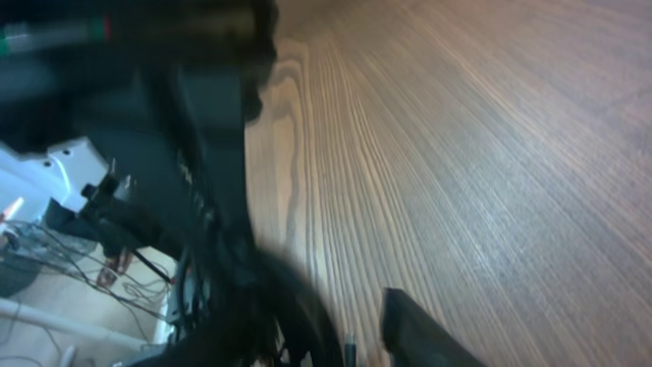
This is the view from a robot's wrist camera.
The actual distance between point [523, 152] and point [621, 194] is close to 7.5 centimetres.
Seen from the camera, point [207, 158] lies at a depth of 10.1 centimetres.
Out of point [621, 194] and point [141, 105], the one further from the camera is point [621, 194].
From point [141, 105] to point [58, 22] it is 2.9 centimetres.
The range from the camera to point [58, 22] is 8.8 centimetres.
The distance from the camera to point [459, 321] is 23.5 centimetres.
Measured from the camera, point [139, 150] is 9.3 centimetres away.
